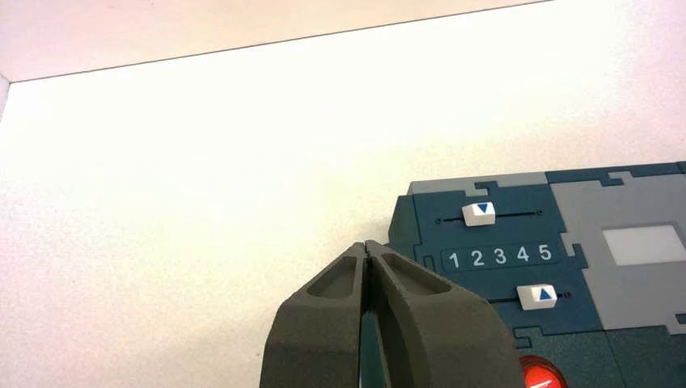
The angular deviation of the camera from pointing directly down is 27°.
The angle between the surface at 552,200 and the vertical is 89°.
